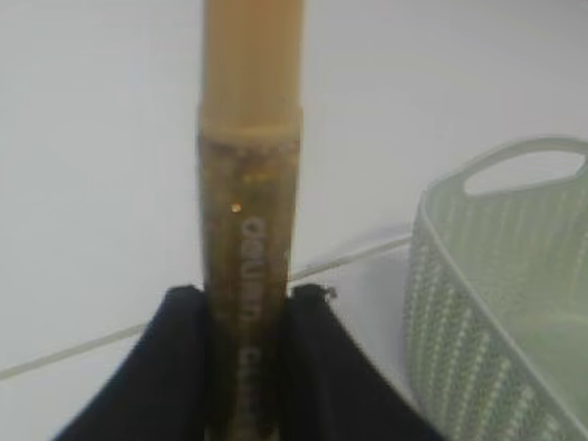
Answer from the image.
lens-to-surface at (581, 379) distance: 38 cm.
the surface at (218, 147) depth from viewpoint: 10 cm.
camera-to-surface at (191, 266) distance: 39 cm.
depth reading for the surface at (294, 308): 11 cm.
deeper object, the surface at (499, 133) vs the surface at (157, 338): The surface at (499, 133).
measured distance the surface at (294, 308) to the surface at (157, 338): 2 cm.
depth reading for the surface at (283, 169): 10 cm.
